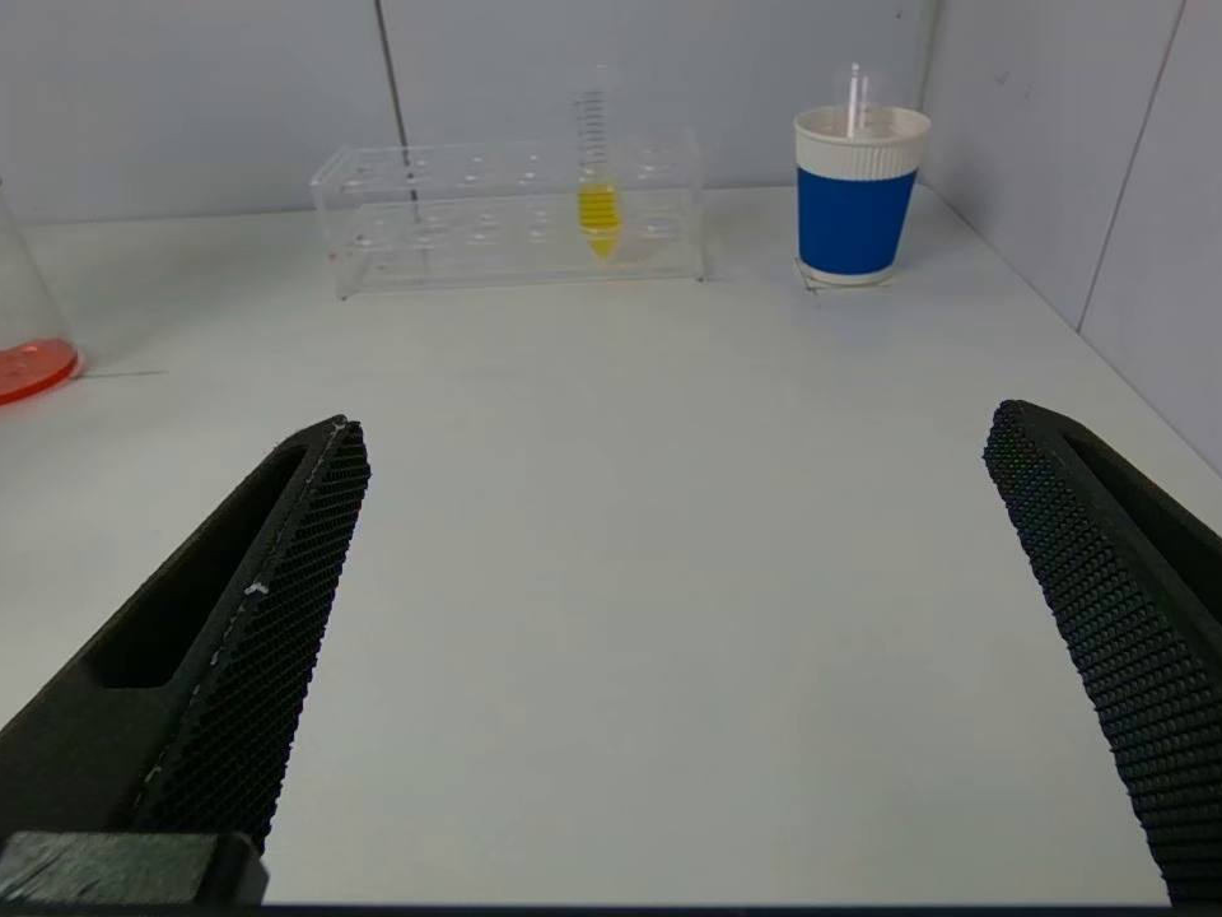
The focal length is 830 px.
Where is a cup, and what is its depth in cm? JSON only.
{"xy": [858, 170], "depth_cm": 46.0}
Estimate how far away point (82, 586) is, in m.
0.325
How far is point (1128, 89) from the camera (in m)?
0.399
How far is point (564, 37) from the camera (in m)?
0.605
